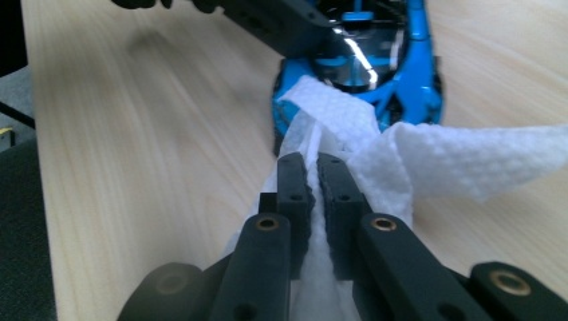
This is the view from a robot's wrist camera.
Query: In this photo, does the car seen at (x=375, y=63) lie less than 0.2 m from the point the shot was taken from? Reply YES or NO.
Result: YES
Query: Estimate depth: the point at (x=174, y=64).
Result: 18.1 cm
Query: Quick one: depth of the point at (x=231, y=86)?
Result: 16.2 cm
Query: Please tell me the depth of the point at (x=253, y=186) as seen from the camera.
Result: 12.6 cm
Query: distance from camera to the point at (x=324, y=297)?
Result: 7.3 cm
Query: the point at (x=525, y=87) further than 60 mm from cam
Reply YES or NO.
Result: YES
